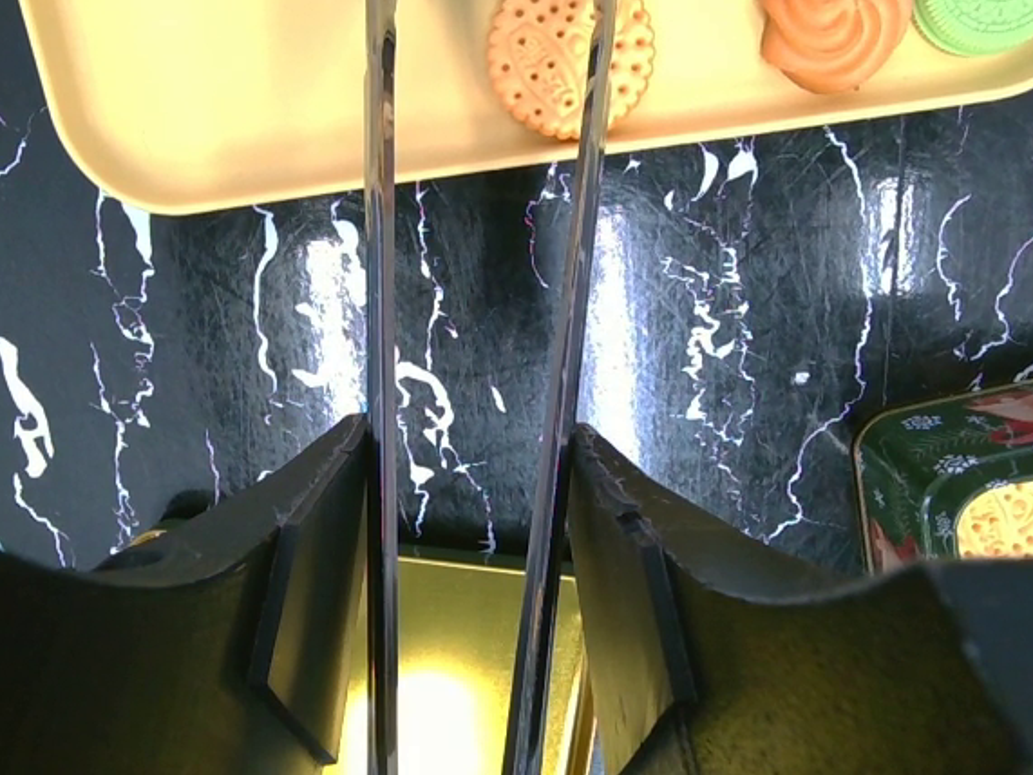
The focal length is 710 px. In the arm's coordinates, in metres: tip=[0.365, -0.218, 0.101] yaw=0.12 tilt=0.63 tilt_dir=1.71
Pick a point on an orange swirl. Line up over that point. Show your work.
Orange swirl: at (836, 9)
Going straight down, the gripper lands at: (478, 345)
Error right in the picture ≈ 0.099 m
Error up in the picture ≈ 0.101 m
Picture right, in the arm's axes = (cos(yaw), sin(yaw)) = (cos(0.12), sin(0.12)) = (0.993, 0.120)
Picture up, in the arm's axes = (-sin(yaw), cos(yaw)) = (-0.120, 0.993)
Move = error right × picture right + error up × picture up = 0.099 × (0.993, 0.120) + 0.101 × (-0.120, 0.993) = (0.086, 0.112) m
Goal = tip + move = (0.365, -0.218) + (0.086, 0.112) = (0.451, -0.106) m
Length of the move = √(0.086² + 0.112²) = 0.141 m
Already lined up (within 0.02 m)? 0.141 ≥ 0.02, so no
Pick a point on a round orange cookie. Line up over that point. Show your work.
Round orange cookie: at (543, 26)
Going straight down, the gripper lands at: (478, 345)
Error right in the picture ≈ 0.019 m
Error up in the picture ≈ 0.096 m
Picture right, in the arm's axes = (cos(yaw), sin(yaw)) = (cos(0.12), sin(0.12)) = (0.993, 0.120)
Picture up, in the arm's axes = (-sin(yaw), cos(yaw)) = (-0.120, 0.993)
Move = error right × picture right + error up × picture up = 0.019 × (0.993, 0.120) + 0.096 × (-0.120, 0.993) = (0.007, 0.098) m
Goal = tip + move = (0.365, -0.218) + (0.007, 0.098) = (0.372, -0.120) m
Length of the move = √(0.007² + 0.098²) = 0.098 m
Already lined up (within 0.02 m)? 0.098 ≥ 0.02, so no
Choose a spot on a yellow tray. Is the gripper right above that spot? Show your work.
Yellow tray: at (198, 35)
Going straight down, the gripper lands at: (478, 345)
Error right in the picture ≈ -0.085 m
Error up in the picture ≈ 0.096 m
Picture right, in the arm's axes = (cos(yaw), sin(yaw)) = (cos(0.12), sin(0.12)) = (0.993, 0.120)
Picture up, in the arm's axes = (-sin(yaw), cos(yaw)) = (-0.120, 0.993)
Move = error right × picture right + error up × picture up = -0.085 × (0.993, 0.120) + 0.096 × (-0.120, 0.993) = (-0.096, 0.085) m
Goal = tip + move = (0.365, -0.218) + (-0.096, 0.085) = (0.269, -0.133) m
Length of the move = √((-0.096)² + 0.085²) = 0.128 m
Lined up (within 0.02 m)? 0.128 ≥ 0.02, so no
